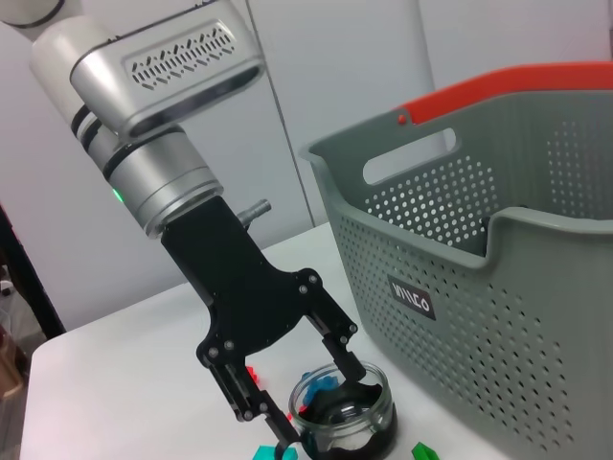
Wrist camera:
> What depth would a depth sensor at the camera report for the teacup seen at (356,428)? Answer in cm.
In camera coordinates, the teacup seen at (356,428) has a depth of 39.7 cm.
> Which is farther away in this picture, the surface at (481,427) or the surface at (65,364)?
Of the surface at (481,427) and the surface at (65,364), the more remote from the camera is the surface at (65,364).
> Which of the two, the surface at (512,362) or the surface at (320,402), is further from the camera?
When the surface at (512,362) and the surface at (320,402) are compared by camera distance, the farther is the surface at (320,402).
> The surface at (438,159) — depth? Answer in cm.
The surface at (438,159) lies at roughly 60.1 cm from the camera.
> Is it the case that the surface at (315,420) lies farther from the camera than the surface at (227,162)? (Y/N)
N
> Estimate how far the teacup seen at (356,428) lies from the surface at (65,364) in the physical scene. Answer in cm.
The real-world distance between the surface at (65,364) and the teacup seen at (356,428) is approximately 44.8 cm.
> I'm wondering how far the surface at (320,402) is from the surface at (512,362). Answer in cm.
The straight-line distance between the surface at (512,362) and the surface at (320,402) is 17.3 cm.
